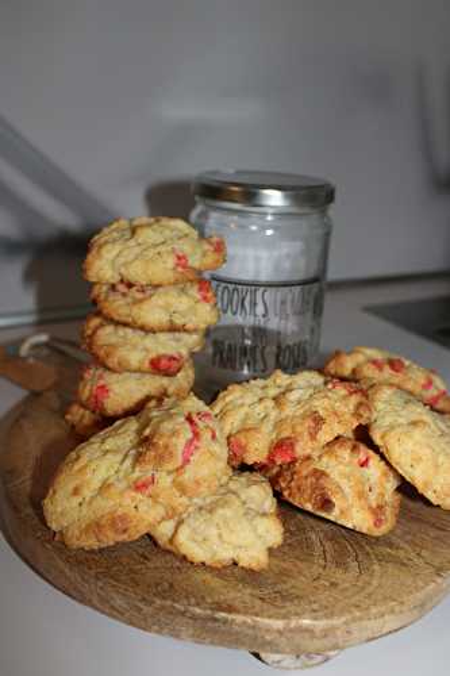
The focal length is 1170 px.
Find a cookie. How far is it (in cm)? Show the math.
Pixel: (137, 475)
Opposite edges: (49, 526), (219, 427)
Span in the image = √((219 − 49)² + (526 − 427)²) = 197 px
Real span ≈ 8.9 cm
Depth = focal length × real span / span in the image = 1170 × 8.9 / 197 = 52.9 cm
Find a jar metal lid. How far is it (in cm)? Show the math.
Pixel: (264, 189)
Opposite edges: (193, 184), (334, 194)
Span in the image = √((334 − 193)² + (194 − 184)²) = 141 px
Real span ≈ 8.1 cm
Depth = focal length × real span / span in the image = 1170 × 8.1 / 141 = 67.2 cm
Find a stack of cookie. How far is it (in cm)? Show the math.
Pixel: (142, 318)
Opposite edges: (104, 426), (175, 221)
Span in the image = √((175 − 104)² + (426 − 221)²) = 217 px
Real span ≈ 11.4 cm
Depth = focal length × real span / span in the image = 1170 × 11.4 / 217 = 61.5 cm
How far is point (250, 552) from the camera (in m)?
0.53
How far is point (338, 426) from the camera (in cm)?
55.9
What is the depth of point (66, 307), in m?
0.88
